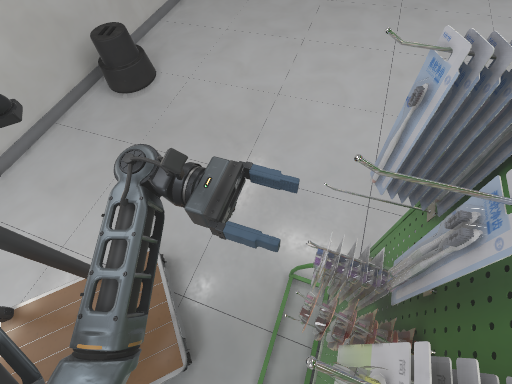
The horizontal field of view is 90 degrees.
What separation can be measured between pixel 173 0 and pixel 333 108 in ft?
7.689

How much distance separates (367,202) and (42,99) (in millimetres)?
2406

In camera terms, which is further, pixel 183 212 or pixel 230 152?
pixel 230 152

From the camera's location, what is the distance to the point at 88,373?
0.277m

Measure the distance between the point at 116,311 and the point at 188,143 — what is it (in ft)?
5.364

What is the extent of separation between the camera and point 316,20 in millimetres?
2566

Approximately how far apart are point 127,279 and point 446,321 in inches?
15.37

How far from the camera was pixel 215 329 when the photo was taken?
3.984 ft

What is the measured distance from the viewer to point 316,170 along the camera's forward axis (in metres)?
1.642

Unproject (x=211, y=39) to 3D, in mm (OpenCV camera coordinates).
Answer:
(-436, -1495, 2508)

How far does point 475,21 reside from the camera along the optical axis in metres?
2.385

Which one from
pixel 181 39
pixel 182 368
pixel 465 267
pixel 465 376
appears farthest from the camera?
pixel 181 39

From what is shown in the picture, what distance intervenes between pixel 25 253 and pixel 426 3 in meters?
3.721

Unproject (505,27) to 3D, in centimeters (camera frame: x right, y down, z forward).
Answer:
(225.1, -148.4, 230.7)

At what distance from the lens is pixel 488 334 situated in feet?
0.791

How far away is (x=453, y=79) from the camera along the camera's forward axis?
0.783ft

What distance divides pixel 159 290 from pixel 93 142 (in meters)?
1.322

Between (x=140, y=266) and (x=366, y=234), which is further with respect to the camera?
(x=366, y=234)

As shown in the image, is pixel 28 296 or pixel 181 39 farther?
pixel 181 39

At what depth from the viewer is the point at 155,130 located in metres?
1.916

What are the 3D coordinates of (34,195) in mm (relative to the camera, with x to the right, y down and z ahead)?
(-1455, 23, 1680)

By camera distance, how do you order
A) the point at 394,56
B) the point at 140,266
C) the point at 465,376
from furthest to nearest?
the point at 394,56 > the point at 140,266 > the point at 465,376

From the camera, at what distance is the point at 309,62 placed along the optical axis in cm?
222.3
